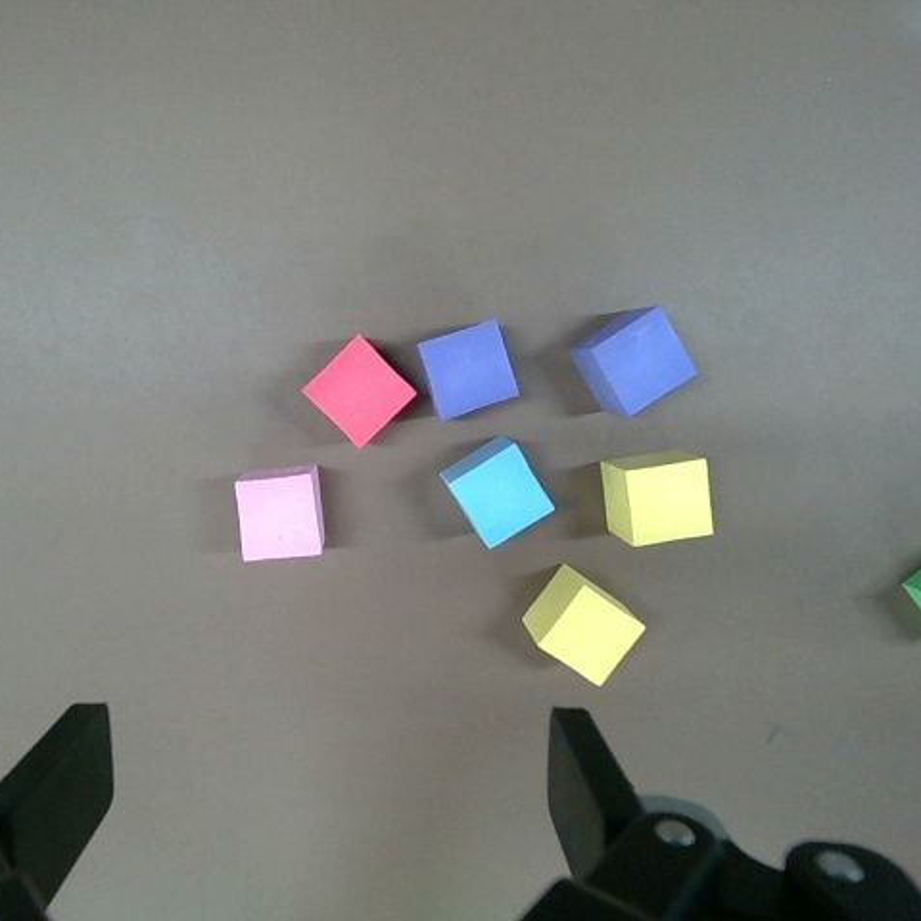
Question: How far must I translate sideways so my jaws align with the light blue block @ x=495, y=488? Use a full sentence.
Answer: The TCP must translate sideways to align with the light blue block @ x=495, y=488, by 9.9 centimeters right.

Question: What's the left-right and up-down distance between where the gripper is pointing and the purple block @ x=279, y=499? Use a full sentence.
Answer: In the wrist camera view, aligning the jaws with the purple block @ x=279, y=499 takes a move of 6.3 centimeters left and 0.4 centimeters up.

Question: Along the approach direction, how far must the gripper still advance to reach the yellow foam cube @ x=576, y=622? Use a full sentence.
Answer: The approach-axis offset between the TCP and the yellow foam cube @ x=576, y=622 is 40.4 centimeters.

